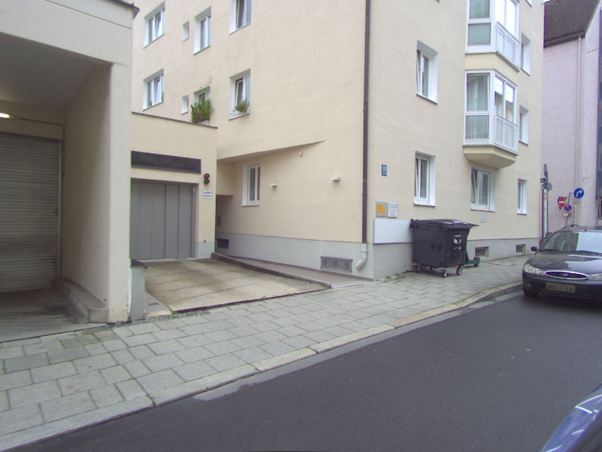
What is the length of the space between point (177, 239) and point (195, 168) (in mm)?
2079

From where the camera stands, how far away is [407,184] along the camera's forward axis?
31.3 feet

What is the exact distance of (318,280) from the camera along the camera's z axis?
25.8 feet

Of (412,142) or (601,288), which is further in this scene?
(412,142)

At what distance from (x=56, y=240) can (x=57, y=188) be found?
1.14 m

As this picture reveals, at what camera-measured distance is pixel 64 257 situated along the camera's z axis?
26.8 feet

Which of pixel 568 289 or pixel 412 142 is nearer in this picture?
pixel 568 289

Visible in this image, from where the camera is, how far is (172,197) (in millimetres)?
10812

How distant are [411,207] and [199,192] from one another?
604 centimetres

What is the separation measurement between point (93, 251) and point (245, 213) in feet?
16.4

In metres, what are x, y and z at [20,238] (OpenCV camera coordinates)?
(-6.07, 0.26, 7.86)

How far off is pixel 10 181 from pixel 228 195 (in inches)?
277

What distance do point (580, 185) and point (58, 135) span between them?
82.0ft

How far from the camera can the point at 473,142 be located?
11963 mm

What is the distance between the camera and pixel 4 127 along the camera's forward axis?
749 centimetres

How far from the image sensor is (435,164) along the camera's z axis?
10608mm

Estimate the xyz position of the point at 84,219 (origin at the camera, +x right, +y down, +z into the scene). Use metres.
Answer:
(-3.70, -0.11, 6.26)

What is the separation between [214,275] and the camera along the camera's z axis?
819 cm

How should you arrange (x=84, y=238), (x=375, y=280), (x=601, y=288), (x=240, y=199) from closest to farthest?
1. (x=84, y=238)
2. (x=601, y=288)
3. (x=375, y=280)
4. (x=240, y=199)

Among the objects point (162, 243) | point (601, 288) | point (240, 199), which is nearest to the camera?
point (601, 288)

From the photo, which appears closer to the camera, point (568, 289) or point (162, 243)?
point (568, 289)

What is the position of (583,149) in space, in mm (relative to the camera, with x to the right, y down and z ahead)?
(15826, -4124, 21469)

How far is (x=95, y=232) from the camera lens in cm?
888
